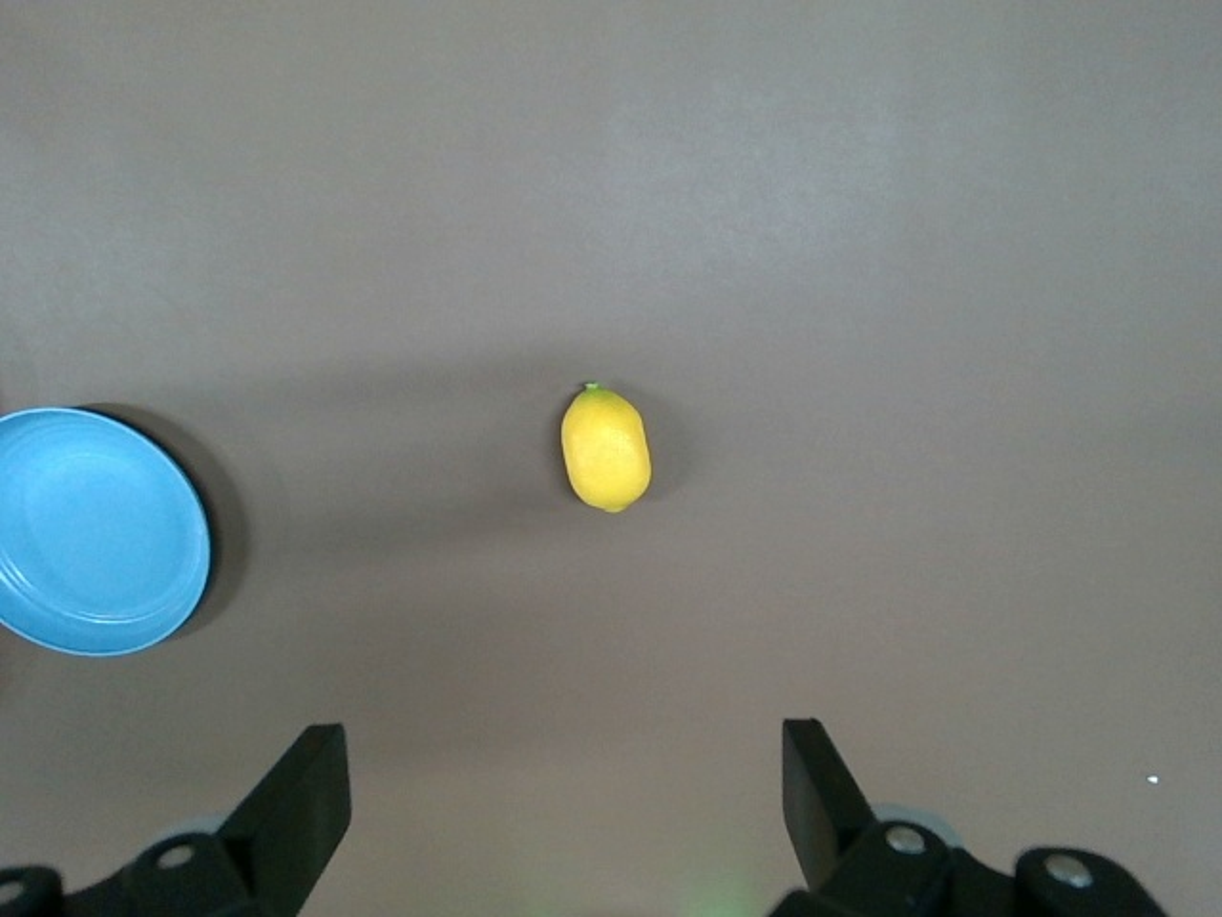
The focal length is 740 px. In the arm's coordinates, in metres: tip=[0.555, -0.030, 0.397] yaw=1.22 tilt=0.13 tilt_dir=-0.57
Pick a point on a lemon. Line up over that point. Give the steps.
Lemon: at (604, 444)
Where the gripper would land: (607, 428)
Error right in the picture ~ -0.003 m
Error up in the picture ~ -0.011 m
Picture right, in the arm's axes = (cos(yaw), sin(yaw)) = (cos(1.22), sin(1.22)) = (0.344, 0.939)
Picture up, in the arm's axes = (-sin(yaw), cos(yaw)) = (-0.939, 0.344)
Move = error right * picture right + error up * picture up = -0.003 * (0.344, 0.939) + (-0.011) * (-0.939, 0.344) = (0.009, -0.007) m
Goal = tip + move = (0.555, -0.030) + (0.009, -0.007) = (0.564, -0.037) m
Length of the move = sqrt(0.009**2 + (-0.007)**2) = 0.011 m
Lined up before moving (within 0.02 m)? 0.011 < 0.02, so yes
